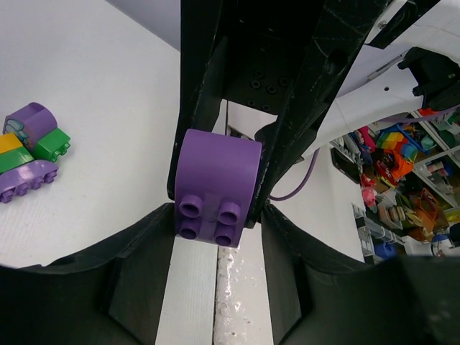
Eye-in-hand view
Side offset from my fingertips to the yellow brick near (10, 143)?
22.9 centimetres to the left
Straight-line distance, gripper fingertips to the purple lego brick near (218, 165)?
~4.4 centimetres
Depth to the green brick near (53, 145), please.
~31.3 centimetres
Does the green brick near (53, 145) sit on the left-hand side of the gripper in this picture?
yes
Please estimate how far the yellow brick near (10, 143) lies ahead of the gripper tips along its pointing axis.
~13.5 centimetres
